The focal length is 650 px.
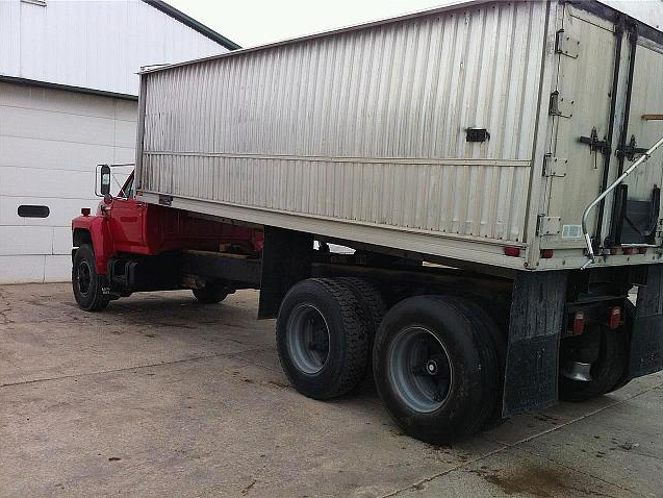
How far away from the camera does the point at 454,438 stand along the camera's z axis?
185 inches

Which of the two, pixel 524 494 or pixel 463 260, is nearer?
pixel 524 494

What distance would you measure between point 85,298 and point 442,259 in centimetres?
635

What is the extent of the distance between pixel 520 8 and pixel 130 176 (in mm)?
6521

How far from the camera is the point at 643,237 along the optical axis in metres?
5.15

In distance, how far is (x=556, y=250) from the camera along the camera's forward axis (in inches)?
173

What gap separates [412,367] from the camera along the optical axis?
5114 millimetres

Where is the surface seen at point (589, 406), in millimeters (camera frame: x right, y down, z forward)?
(2417, 1477, 6045)

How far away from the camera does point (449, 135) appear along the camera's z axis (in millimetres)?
4762

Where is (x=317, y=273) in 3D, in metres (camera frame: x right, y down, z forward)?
(-0.14, 0.25, 6.56)

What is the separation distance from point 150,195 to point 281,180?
2911 mm

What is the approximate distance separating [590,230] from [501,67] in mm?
1345

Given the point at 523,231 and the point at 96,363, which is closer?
the point at 523,231

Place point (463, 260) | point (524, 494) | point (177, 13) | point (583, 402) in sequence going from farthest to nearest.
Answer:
1. point (177, 13)
2. point (583, 402)
3. point (463, 260)
4. point (524, 494)

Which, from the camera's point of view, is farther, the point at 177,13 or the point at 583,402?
the point at 177,13

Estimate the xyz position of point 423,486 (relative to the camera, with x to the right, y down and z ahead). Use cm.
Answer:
(58, 150, 410)

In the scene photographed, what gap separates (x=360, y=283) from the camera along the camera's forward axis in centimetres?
579

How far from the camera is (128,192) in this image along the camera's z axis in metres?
9.23

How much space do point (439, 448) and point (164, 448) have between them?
6.52 ft

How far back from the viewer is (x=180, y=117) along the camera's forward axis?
7873mm

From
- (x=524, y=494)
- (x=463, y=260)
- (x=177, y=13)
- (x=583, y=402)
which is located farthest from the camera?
(x=177, y=13)

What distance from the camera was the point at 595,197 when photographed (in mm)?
4681

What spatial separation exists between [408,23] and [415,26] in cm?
9
